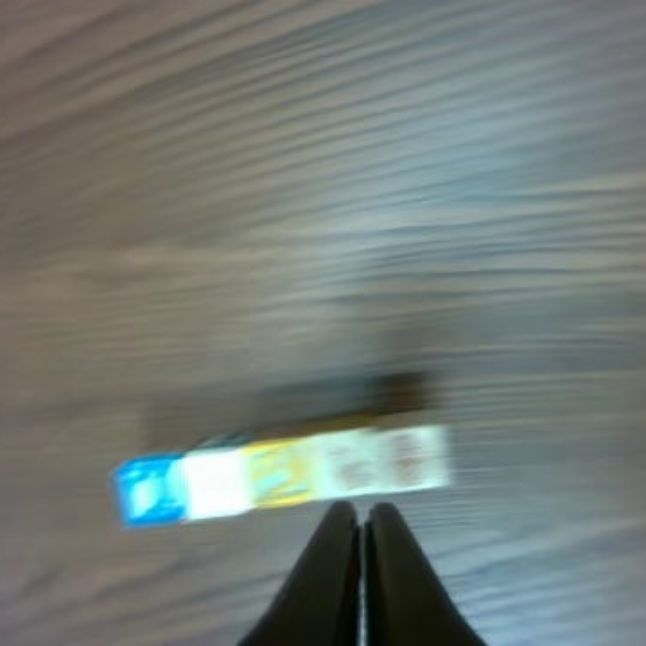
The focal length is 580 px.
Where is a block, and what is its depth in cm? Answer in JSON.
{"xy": [279, 458], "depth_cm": 26.4}
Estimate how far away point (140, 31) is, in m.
0.283
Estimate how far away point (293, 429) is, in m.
0.292
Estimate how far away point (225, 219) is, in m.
0.286
